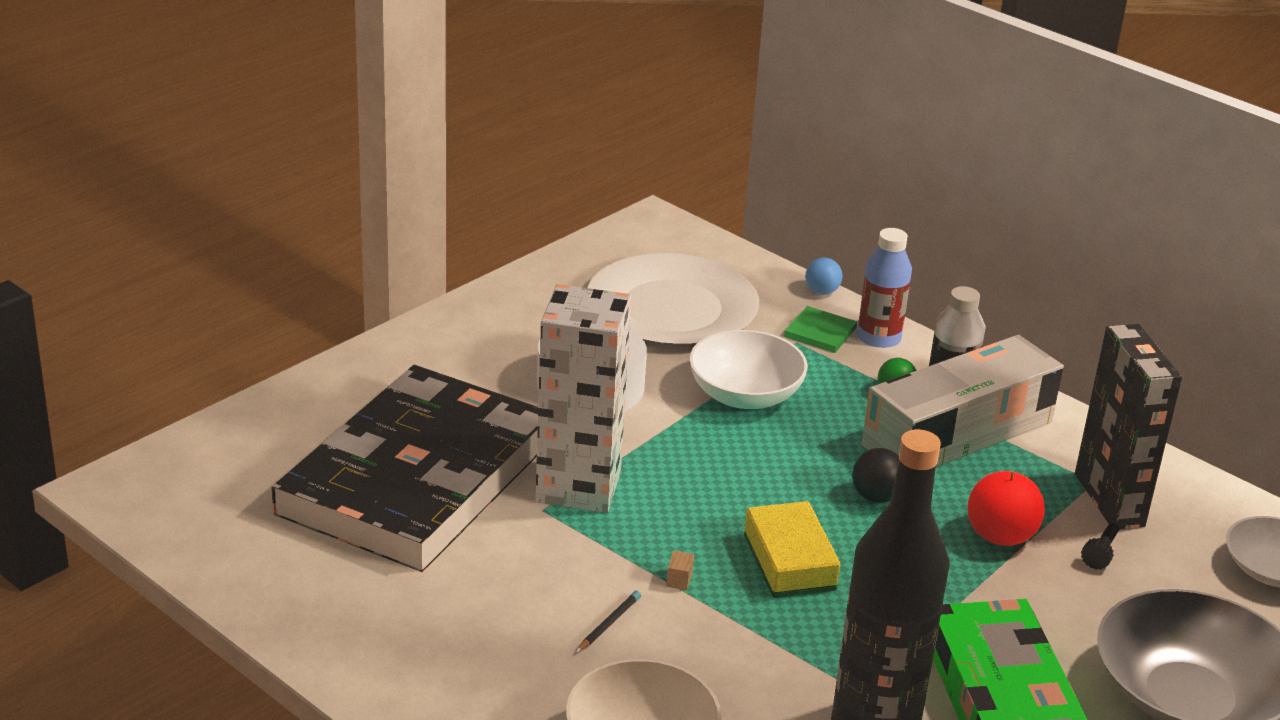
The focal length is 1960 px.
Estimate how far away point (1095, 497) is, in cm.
195.4
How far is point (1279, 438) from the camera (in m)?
2.20
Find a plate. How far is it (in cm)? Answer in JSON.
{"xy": [680, 296], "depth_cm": 224.3}
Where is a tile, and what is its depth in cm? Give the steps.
Location: (820, 329)
Opposite edges: (794, 321), (847, 337)
Size in the image = √((847 - 794)² + (337 - 321)²) = 55 px
Physical size ≈ 6.2 cm
Distance = focal length × physical size / size in the image = 1960 × 6.2 / 55 = 220.9 cm
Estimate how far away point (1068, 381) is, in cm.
237.8
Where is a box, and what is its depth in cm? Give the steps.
Location: (967, 399)
Opposite edges: (862, 441), (1062, 370)
Size in the image = √((1062 - 862)² + (441 - 370)²) = 212 px
Physical size ≈ 22.4 cm
Distance = focal length × physical size / size in the image = 1960 × 22.4 / 212 = 207.1 cm
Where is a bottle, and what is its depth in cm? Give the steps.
Location: (895, 598)
Opposite edges: (852, 571), (945, 584)
Size in the image = √((945 - 852)² + (584 - 571)²) = 94 px
Physical size ≈ 7.4 cm
Distance = focal length × physical size / size in the image = 1960 × 7.4 / 94 = 154.3 cm
